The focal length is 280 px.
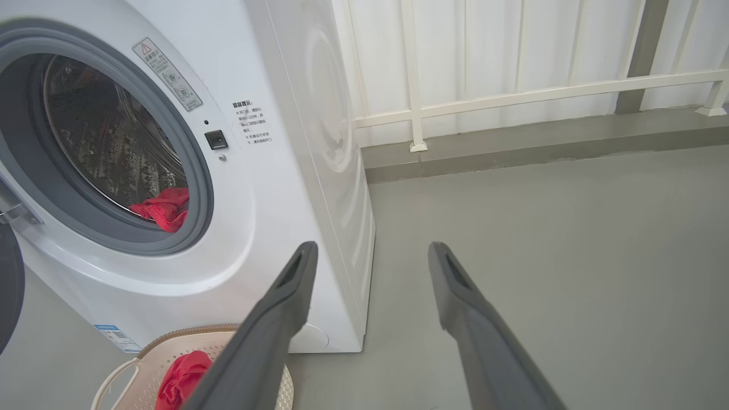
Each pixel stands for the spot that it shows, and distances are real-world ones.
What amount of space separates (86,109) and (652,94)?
1.851 meters

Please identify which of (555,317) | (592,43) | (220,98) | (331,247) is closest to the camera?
(220,98)

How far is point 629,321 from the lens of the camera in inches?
20.20

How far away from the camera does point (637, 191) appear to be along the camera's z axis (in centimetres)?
81.1

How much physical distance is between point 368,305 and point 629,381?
1.590 feet

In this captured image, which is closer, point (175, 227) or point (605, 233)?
point (175, 227)

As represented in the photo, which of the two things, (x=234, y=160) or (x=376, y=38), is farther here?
(x=376, y=38)

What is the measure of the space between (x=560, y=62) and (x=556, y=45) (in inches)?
2.50

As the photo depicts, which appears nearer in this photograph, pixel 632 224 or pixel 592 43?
pixel 632 224

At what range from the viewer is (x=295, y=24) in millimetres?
349

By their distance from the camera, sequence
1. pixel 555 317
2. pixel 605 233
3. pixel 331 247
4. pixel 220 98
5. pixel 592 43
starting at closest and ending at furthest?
pixel 220 98, pixel 331 247, pixel 555 317, pixel 605 233, pixel 592 43

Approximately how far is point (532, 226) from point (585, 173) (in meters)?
0.377

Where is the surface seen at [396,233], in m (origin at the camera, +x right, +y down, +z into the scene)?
(0.105, 0.014, 0.906)

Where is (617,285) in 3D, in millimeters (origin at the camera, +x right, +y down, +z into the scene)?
(548, 121, 582)

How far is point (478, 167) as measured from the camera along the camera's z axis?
1126 mm

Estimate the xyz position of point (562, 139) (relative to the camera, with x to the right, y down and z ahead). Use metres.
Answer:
(0.758, -0.339, 1.039)

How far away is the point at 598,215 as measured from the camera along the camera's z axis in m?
0.767

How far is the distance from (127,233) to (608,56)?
5.098ft

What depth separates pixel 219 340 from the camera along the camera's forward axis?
539 millimetres

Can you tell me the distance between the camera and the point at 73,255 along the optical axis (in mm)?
486

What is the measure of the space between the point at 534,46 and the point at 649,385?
1.111 meters

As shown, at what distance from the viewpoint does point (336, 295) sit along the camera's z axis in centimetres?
46.1

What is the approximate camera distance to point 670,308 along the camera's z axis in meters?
0.511
